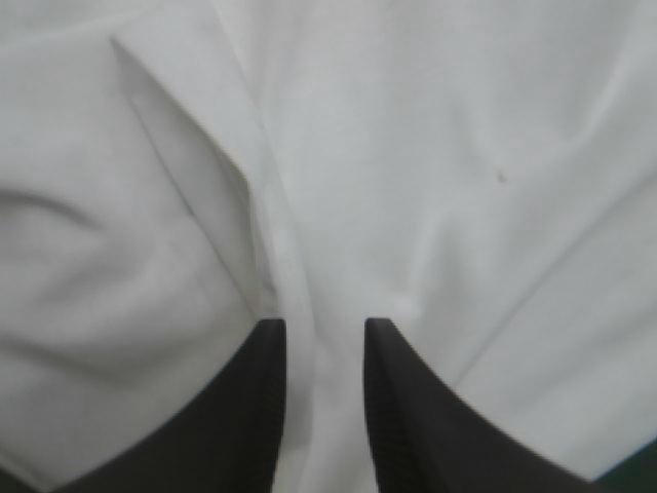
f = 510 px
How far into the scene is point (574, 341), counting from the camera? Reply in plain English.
Point (574, 341) is at a depth of 20.9 centimetres.
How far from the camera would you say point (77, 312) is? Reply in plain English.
Looking through the camera, point (77, 312) is about 15.9 centimetres away.
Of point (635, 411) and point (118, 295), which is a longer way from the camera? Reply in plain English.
From the camera's viewpoint, the farther of point (635, 411) and point (118, 295) is point (635, 411).
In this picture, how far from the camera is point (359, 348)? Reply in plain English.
From where the picture was taken, point (359, 348) is about 18.0 centimetres away.
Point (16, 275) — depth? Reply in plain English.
From the viewpoint of this photo, point (16, 275) is 15.1 centimetres away.
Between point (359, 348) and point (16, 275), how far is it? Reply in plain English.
The estimated distance from point (359, 348) to point (16, 275) is 11.1 centimetres.
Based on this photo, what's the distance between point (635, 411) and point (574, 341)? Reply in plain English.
The estimated distance from point (574, 341) to point (635, 411) is 5.2 centimetres.
